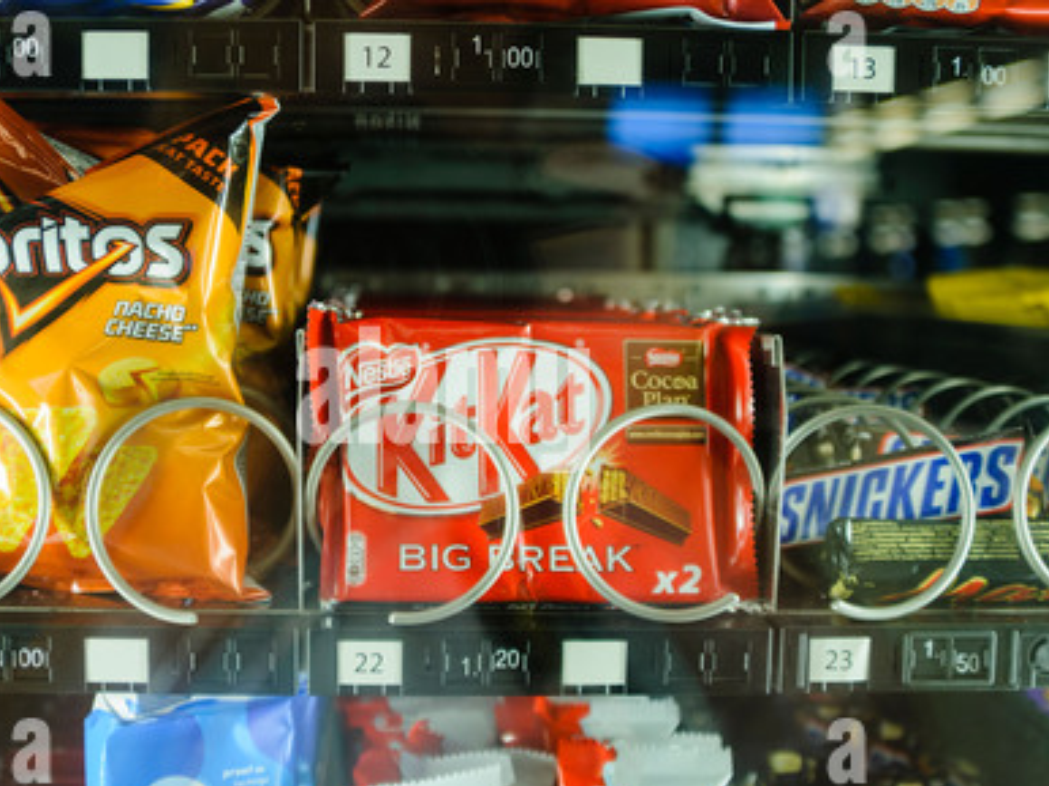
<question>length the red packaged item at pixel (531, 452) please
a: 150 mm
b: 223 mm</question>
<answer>a</answer>
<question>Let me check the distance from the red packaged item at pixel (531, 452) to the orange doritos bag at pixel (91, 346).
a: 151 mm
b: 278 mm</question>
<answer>a</answer>
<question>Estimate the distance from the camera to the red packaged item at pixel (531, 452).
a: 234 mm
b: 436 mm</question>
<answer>b</answer>
